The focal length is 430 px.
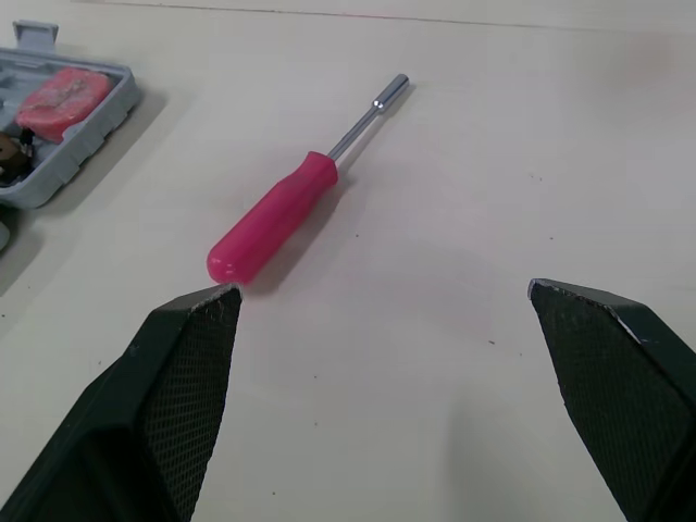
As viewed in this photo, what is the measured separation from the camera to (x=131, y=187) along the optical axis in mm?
253

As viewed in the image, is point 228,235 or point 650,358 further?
point 228,235

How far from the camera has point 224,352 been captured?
9.0 cm

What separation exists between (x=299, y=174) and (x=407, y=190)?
0.057 meters

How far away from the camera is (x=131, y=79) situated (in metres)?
0.285

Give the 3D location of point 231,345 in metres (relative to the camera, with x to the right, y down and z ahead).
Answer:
(-0.026, 0.019, 0.095)

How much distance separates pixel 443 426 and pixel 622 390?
9.5 cm

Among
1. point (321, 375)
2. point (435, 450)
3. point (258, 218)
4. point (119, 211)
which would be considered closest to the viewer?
point (435, 450)

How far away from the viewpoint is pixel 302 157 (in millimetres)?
250

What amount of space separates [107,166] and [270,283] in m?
0.145

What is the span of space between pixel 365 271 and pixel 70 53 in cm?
33.2

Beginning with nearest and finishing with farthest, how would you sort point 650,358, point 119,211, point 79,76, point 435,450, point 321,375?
point 650,358, point 435,450, point 321,375, point 119,211, point 79,76

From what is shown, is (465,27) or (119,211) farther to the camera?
(465,27)

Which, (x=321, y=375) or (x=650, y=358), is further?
(x=321, y=375)

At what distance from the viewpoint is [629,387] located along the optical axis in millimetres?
67

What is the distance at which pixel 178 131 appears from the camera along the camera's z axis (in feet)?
0.912

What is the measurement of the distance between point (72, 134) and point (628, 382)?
0.299 m

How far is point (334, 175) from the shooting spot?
0.745 ft

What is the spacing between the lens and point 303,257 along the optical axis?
21.1cm

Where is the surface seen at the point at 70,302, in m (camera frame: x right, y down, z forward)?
(-0.140, 0.021, 0.212)

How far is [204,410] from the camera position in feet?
0.250

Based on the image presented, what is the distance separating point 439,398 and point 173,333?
11.8 centimetres

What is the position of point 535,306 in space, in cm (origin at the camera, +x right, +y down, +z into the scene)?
(4.4, 1.1, 10.2)
